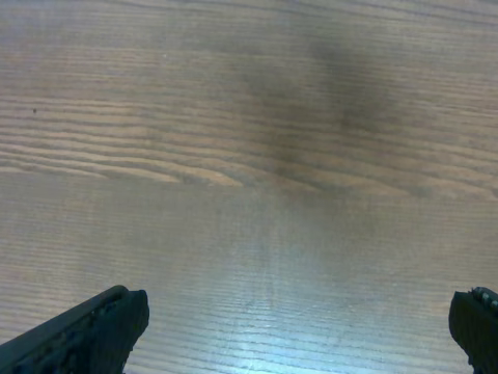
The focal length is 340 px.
Operator: Is the wooden side board at (x=300, y=282) inside 11 centimetres of the manipulator's finger tips? (Y/N)
Robot: N.
